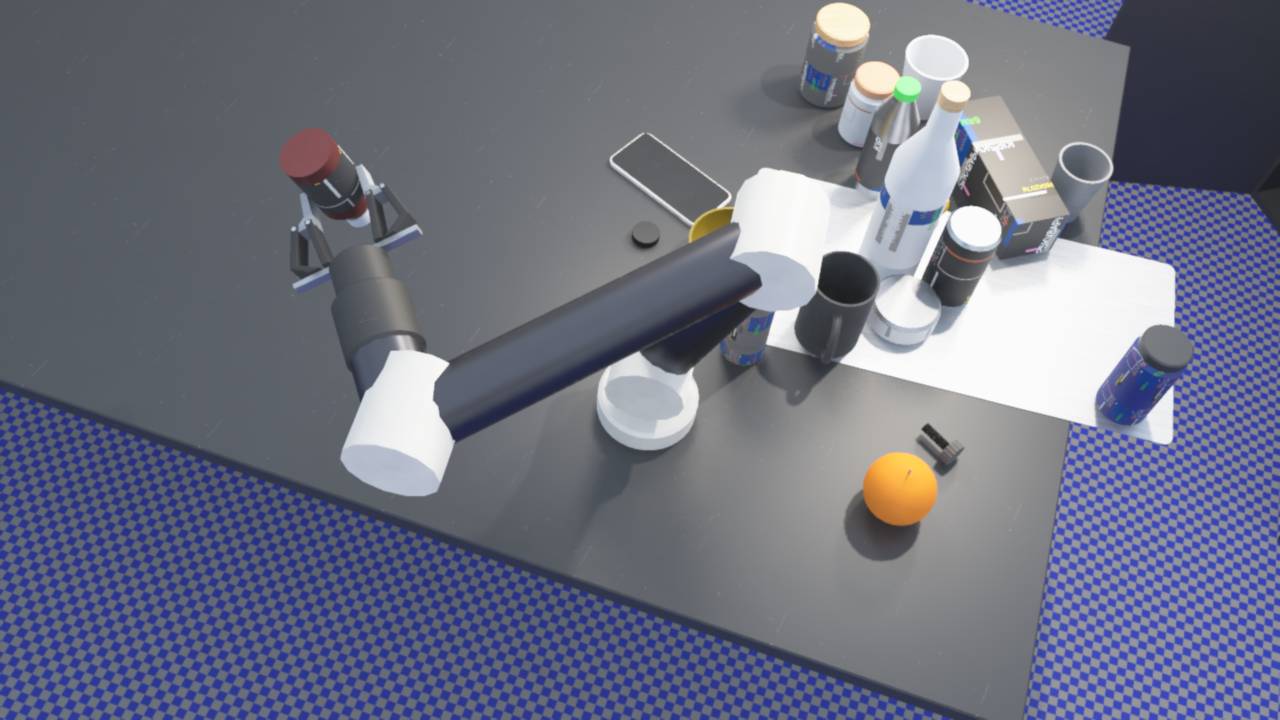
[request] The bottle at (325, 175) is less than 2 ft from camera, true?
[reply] No
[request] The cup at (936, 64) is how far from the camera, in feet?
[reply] 5.4 ft
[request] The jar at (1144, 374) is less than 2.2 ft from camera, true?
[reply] No
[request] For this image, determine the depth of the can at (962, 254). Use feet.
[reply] 4.6 ft
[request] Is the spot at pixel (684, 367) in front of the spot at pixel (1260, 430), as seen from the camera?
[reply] Yes
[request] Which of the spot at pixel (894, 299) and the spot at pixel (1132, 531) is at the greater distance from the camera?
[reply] The spot at pixel (1132, 531)
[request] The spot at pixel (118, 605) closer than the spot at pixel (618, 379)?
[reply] No
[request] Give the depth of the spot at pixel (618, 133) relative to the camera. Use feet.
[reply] 5.3 ft
